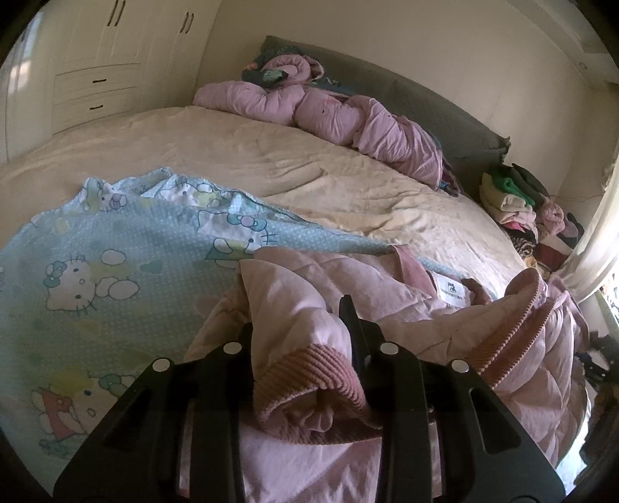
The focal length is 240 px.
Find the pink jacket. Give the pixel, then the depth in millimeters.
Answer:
[387,310], 187 millimeters

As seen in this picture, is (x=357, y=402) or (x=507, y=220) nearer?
(x=357, y=402)

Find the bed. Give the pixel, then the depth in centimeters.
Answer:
(271, 155), 65.8 centimeters

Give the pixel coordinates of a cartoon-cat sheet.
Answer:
[116, 279]

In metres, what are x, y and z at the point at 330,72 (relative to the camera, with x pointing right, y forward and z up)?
(0.149, 1.377, 1.259)

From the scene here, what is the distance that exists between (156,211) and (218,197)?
0.368 ft

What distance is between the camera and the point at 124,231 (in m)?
0.234

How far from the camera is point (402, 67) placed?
136.3 centimetres

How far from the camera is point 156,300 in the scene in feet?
0.638

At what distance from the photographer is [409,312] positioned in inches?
7.53

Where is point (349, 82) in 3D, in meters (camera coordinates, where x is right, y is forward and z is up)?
(0.288, 1.393, 1.178)

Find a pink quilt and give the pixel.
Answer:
[329, 112]

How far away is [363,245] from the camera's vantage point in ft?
1.111

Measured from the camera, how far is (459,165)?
4.792ft

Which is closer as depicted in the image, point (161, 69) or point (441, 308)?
point (441, 308)

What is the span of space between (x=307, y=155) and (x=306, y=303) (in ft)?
2.435

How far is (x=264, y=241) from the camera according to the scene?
0.955ft

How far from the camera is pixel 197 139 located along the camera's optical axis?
0.600 meters

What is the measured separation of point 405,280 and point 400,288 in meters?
0.077

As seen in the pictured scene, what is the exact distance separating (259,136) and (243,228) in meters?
0.636

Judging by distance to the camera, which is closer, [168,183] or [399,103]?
[168,183]

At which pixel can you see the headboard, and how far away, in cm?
[445, 116], 136.3 cm
